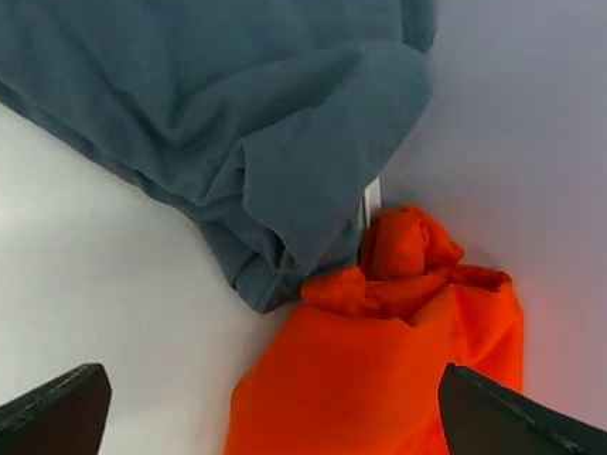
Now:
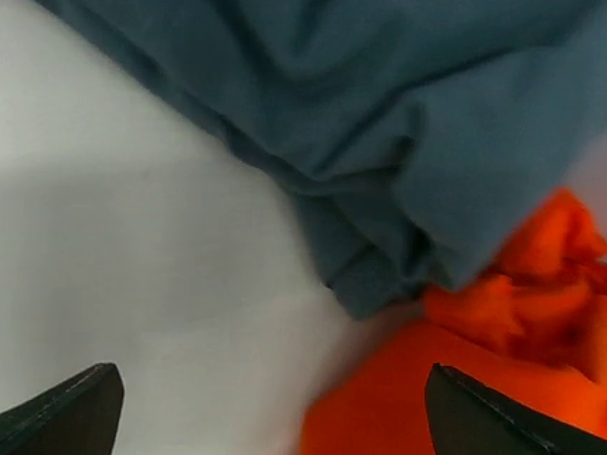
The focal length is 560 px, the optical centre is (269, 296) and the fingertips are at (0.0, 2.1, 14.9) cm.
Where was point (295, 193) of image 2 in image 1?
[198, 221]
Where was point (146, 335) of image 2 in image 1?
[104, 332]
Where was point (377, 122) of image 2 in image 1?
[224, 162]
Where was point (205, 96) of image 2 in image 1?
[123, 158]
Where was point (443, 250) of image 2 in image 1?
[286, 243]
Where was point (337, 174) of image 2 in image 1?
[213, 200]
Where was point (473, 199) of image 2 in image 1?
[292, 204]
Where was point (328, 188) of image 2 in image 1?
[213, 212]
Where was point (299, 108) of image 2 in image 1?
[183, 161]
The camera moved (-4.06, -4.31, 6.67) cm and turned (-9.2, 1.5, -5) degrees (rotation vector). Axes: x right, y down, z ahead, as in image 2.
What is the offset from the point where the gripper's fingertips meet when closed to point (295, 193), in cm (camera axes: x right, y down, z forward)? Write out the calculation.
Same point in image 1: (198, 221)
Lens distortion: small
Corrected for the turn = (198, 221) rotated by (9.2, -1.5, 5) degrees = (191, 119)
Parallax in x = 191 − 295 = -104 px
Pixels from centre = 191 − 269 = -78 px
Depth = (focal length × move right − pixels from centre × move ahead) ÷ parallax = (560 × (-4.06) − (-78) × 6.67) ÷ (-104) = (-2273.6 − (-520.26)) ÷ (-104) = -1753.34 ÷ (-104) = 16.9 cm
Right of the camera = (x − centre x) × depth ÷ focal length = (295 − 269) × 16.9 ÷ 560 = 0.8 cm
Down from the camera = (y − centre y) × depth ÷ focal length = (193 − 296) × 16.9 ÷ 560 = -3.1 cm
From the fingertips = (right, down, depth) − fingertips = (0.8, -3.1, 16.9) − (0.0, 2.1, 14.9) = (0.8, -5.2, 2.0) cm
Between the fingers? no
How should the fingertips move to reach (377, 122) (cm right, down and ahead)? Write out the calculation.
Same point in image 1: (224, 162)
Lens distortion: small
Corrected for the turn = (224, 162) rotated by (9.2, -1.5, 5) degrees = (223, 58)
Parallax in x = 223 − 377 = -154 px
Pixels from centre = 223 − 269 = -46 px
Depth = (focal length × move right − pixels from centre × move ahead) ÷ parallax = (560 × (-4.06) − (-46) × 6.67) ÷ (-154) = (-2273.6 − (-306.82)) ÷ (-154) = -1966.78 ÷ (-154) = 12.8 cm
Right of the camera = (x − centre x) × depth ÷ focal length = (377 − 269) × 12.8 ÷ 560 = 2.5 cm
Down from the camera = (y − centre y) × depth ÷ focal length = (122 − 296) × 12.8 ÷ 560 = -4.0 cm
From the fingertips = (right, down, depth) − fingertips = (2.5, -4.0, 12.8) − (0.0, 2.1, 14.9) = (2.5, -6.1, -2.1) cm
Between the fingers? no
